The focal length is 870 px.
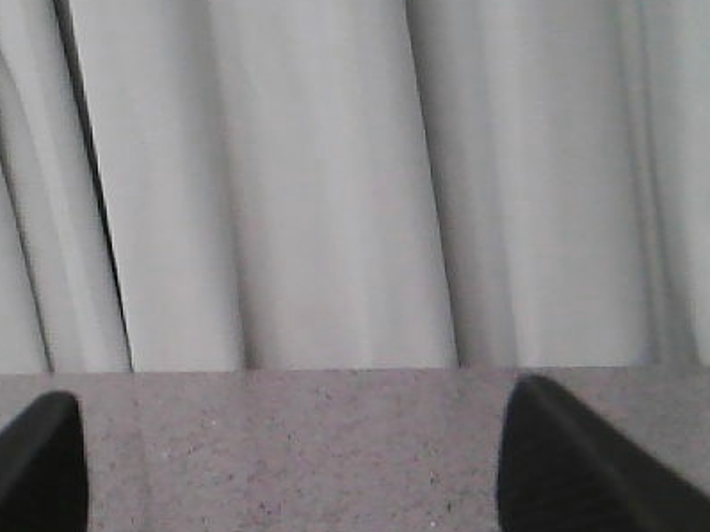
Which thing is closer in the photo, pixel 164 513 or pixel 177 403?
pixel 164 513

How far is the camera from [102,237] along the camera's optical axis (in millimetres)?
684

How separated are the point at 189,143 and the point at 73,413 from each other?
56.5cm

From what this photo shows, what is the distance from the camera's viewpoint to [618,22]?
593mm

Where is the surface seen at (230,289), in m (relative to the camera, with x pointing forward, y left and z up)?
(0.687, 0.099, -0.018)

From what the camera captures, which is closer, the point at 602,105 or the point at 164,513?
the point at 164,513

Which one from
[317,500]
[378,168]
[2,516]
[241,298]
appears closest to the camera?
[2,516]

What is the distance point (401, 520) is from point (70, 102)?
1.310ft

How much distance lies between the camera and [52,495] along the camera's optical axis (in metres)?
0.098

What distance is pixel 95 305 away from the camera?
695 mm

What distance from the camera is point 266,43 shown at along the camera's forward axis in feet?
2.099

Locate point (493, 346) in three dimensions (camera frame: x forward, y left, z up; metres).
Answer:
(0.669, -0.104, -0.060)

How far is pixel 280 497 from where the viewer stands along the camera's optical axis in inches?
20.21

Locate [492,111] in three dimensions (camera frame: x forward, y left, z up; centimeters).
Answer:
(61.3, -9.6, 10.9)

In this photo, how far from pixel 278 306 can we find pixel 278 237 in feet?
0.187

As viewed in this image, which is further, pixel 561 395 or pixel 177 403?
pixel 177 403

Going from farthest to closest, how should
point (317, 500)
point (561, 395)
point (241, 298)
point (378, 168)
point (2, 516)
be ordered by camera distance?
point (241, 298), point (378, 168), point (317, 500), point (561, 395), point (2, 516)

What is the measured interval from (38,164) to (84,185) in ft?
0.148

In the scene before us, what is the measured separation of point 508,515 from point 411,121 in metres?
0.521

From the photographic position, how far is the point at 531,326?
65.0 cm

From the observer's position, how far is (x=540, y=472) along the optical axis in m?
0.103

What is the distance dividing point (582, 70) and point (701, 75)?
0.246 feet

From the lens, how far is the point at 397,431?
580mm
